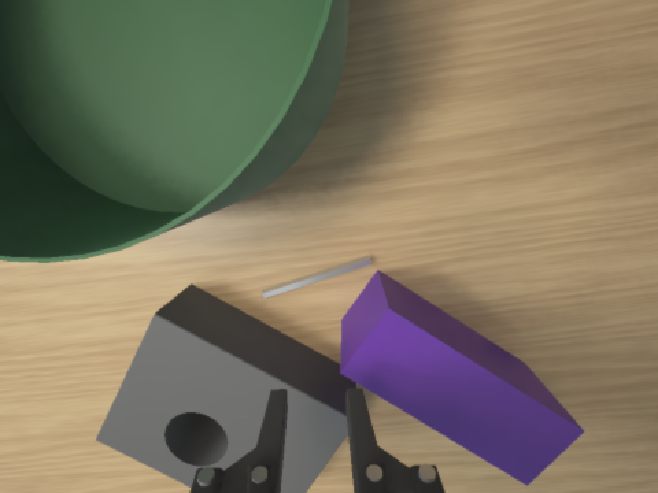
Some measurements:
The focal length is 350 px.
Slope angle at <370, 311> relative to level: 90°
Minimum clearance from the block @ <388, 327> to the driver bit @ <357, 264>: 0.5 cm
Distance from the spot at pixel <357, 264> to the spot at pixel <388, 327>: 5.0 cm
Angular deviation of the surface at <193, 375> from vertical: 90°
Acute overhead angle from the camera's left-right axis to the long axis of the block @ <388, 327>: 33°
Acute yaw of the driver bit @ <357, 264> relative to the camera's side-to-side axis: 20°
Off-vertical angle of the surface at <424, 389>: 90°
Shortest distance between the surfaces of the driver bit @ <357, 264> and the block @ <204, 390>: 1.5 cm
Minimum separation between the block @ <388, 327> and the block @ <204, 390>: 2.5 cm
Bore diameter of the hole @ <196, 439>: 3.4 cm
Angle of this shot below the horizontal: 76°
